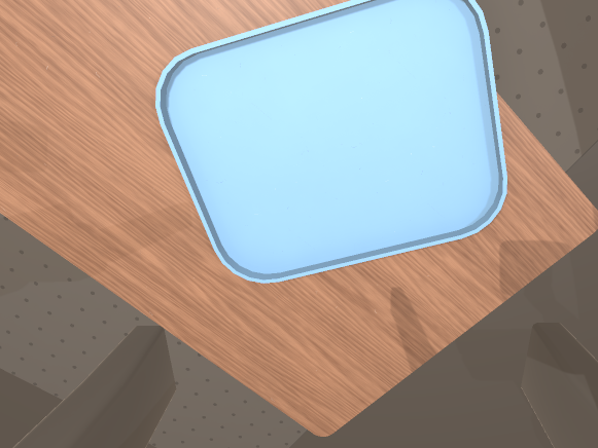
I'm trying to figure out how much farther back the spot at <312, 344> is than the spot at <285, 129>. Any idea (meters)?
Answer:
0.083 m
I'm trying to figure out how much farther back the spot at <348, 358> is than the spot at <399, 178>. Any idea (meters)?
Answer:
0.082 m
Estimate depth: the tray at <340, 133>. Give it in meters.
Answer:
0.367 m
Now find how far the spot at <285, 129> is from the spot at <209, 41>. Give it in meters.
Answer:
0.091 m
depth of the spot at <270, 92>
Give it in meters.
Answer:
0.362 m
